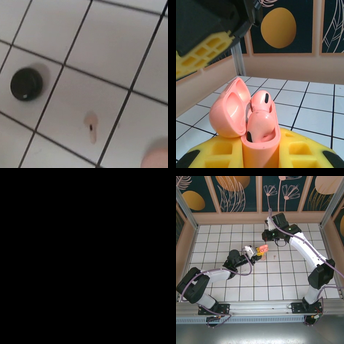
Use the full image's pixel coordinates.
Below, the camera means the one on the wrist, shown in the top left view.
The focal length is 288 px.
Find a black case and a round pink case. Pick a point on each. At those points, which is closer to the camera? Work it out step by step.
Black case: at (26, 84), depth ≈ 39.8 cm
Round pink case: at (166, 165), depth ≈ 29.5 cm
Compare the depths: 29.5 < 39.8
Closer to the camera: round pink case
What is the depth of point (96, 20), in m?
0.389
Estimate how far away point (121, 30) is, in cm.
37.0
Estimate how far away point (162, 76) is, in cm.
33.5
